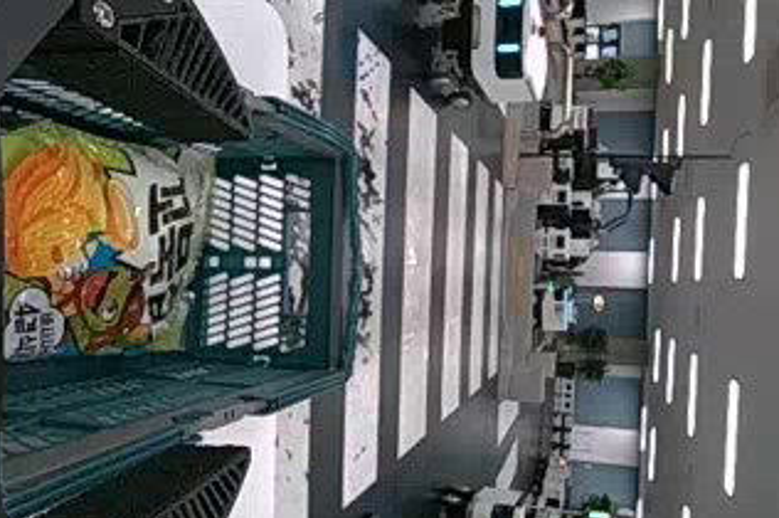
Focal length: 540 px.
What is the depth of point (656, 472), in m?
10.82
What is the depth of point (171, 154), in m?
0.42
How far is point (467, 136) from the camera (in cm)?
453.9
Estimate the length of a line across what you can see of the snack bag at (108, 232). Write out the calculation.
Real size ≈ 14.4 cm
Opposite edges: (108, 141), (110, 353)
Size in the image = √((110 − 108)² + (353 − 141)²) = 212 px
